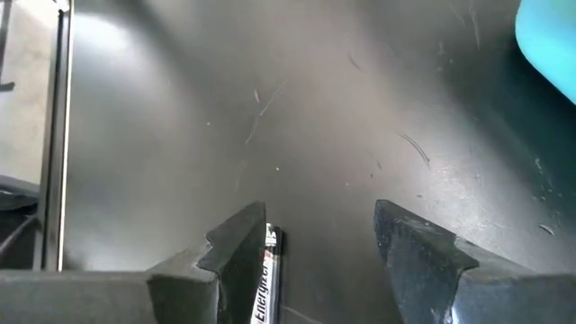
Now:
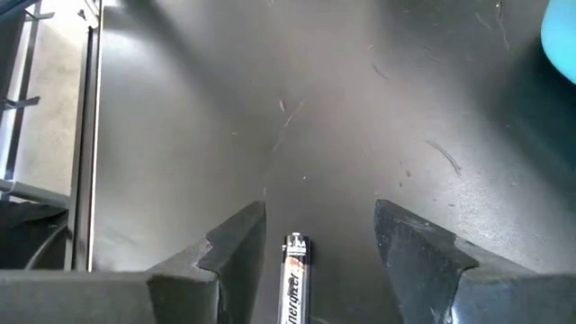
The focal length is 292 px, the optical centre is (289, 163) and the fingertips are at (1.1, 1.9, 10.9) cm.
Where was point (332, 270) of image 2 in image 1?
[304, 261]
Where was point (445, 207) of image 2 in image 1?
[413, 198]
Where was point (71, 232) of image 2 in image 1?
[41, 224]
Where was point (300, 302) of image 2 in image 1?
[269, 292]
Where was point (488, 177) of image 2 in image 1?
[455, 169]
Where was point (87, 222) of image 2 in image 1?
[58, 215]
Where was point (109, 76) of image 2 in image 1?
[82, 64]
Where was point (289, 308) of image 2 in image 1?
[258, 297]
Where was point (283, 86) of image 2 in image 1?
[258, 76]
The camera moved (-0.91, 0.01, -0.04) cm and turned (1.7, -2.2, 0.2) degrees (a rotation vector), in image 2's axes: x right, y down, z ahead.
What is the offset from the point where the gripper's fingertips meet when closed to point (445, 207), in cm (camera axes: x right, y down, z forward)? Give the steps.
Same point in image 1: (413, 198)
Lens distortion: small
With the camera's turn undone = (413, 198) rotated by (-1.7, 2.2, -0.2) degrees = (427, 207)
Parallax in x = 427 - 445 = -18 px
Pixels from centre = 427 - 289 = 138 px
Depth = (focal length * move right - pixels from centre * move ahead) / parallax = (292 * (-0.91) - 138 * (-0.04)) / (-18) = (-265.72 - (-5.52)) / (-18) = -260.2 / (-18) = 14.5 cm
Right of the camera = (x - centre x) * depth / focal length = (445 - 289) * 14.5 / 292 = 7.7 cm
Down from the camera = (y - centre y) * depth / focal length = (207 - 163) * 14.5 / 292 = 2.2 cm
Offset = (right, down, depth) - fingertips = (7.7, 2.2, 14.5) - (1.1, 1.9, 10.9) = (6.6, 0.3, 3.6) cm
Between the fingers? no
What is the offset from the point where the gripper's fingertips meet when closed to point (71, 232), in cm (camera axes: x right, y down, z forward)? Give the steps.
Same point in image 1: (41, 224)
Lens distortion: small
With the camera's turn undone = (41, 224) rotated by (-1.7, 2.2, -0.2) degrees = (58, 232)
Parallax in x = 58 - 71 = -13 px
Pixels from centre = 58 - 289 = -231 px
Depth = (focal length * move right - pixels from centre * move ahead) / parallax = (292 * (-0.91) - (-231) * (-0.04)) / (-13) = (-265.72 - 9.24) / (-13) = -274.96 / (-13) = 21.2 cm
Right of the camera ~ -16.0 cm
Down from the camera ~ 5.1 cm
Offset = (right, down, depth) - fingertips = (-16.0, 5.1, 21.2) - (1.1, 1.9, 10.9) = (-17.1, 3.2, 10.3) cm
Between the fingers? no
